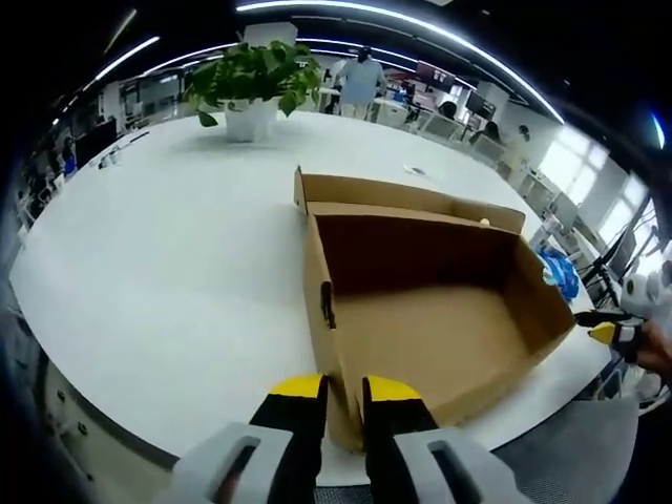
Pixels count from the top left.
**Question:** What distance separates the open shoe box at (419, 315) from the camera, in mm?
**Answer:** 215 mm.

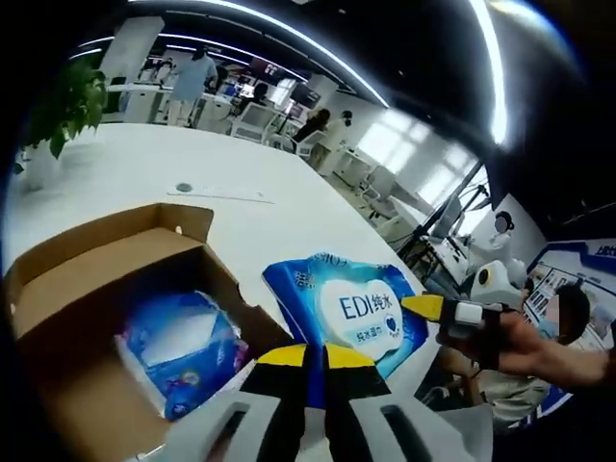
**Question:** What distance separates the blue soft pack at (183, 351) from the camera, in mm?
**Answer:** 134 mm.

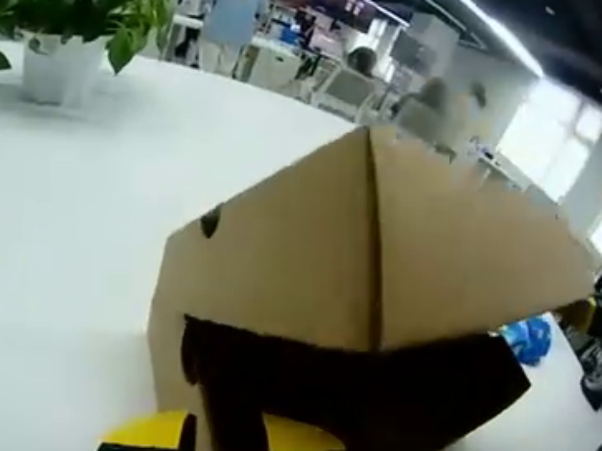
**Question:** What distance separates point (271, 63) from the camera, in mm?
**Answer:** 2853 mm.

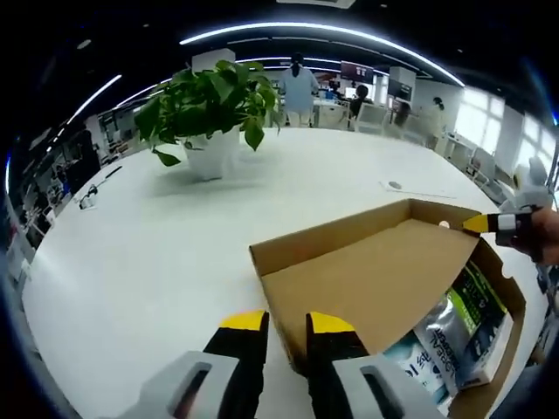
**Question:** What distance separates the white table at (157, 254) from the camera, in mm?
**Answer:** 254 mm.

